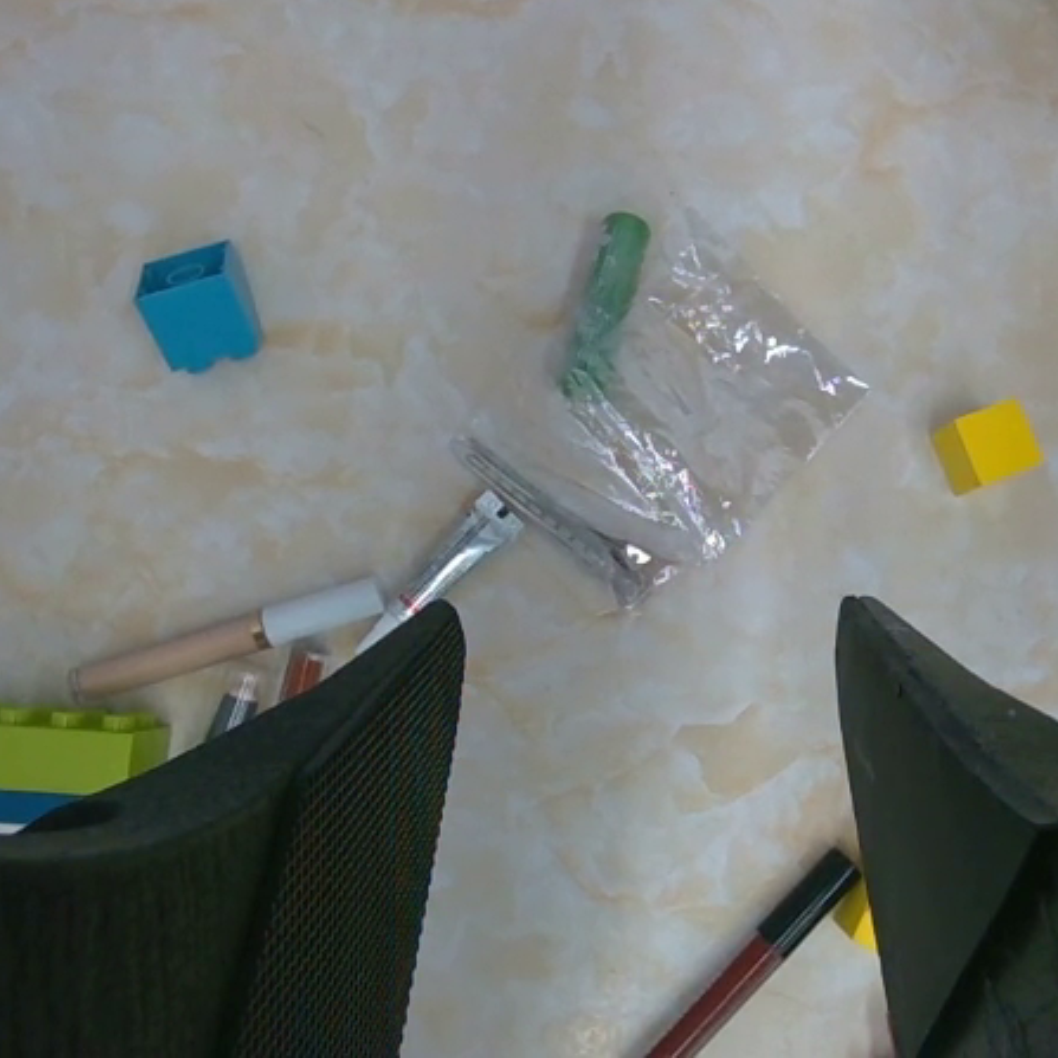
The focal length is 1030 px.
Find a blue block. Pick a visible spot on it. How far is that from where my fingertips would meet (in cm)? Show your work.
Where the fingertips would meet: pixel (648, 623), depth ~ 14.9 cm
Blue block: pixel (195, 306), depth ~ 34.1 cm
Forward = object depth - fingertip depth = 34.1 - 14.9 = 19.2 cm
Right of the fingertips ~ -15.2 cm
Down from the fingertips ~ -8.1 cm
Straight-line distance = sqrt(forward**2 + right**2 + down**2) = sqrt(19.2**2 + (-15.2)**2 + (-8.1)**2) = 25.8 cm
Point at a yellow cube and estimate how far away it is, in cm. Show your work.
Pixel: (983, 443)
Edges: (943, 464), (1031, 428)
Apparent span = sqrt((1031 - 943)**2 + (464 - 428)**2) = 95 px
True span ~ 3.2 cm
Distance = focal length * true span / apparent span = 1030 * 3.2 / 95 = 34.7 cm
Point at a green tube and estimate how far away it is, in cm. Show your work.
Pixel: (621, 252)
Edges: (580, 395), (631, 215)
Apparent span = sqrt((631 - 580)**2 + (395 - 215)**2) = 187 px
True span ~ 6.7 cm
Distance = focal length * true span / apparent span = 1030 * 6.7 / 187 = 36.9 cm
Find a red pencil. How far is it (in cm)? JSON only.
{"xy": [810, 902], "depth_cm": 33.8}
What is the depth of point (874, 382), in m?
0.382
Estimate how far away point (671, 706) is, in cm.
35.7
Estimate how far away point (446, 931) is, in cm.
34.0
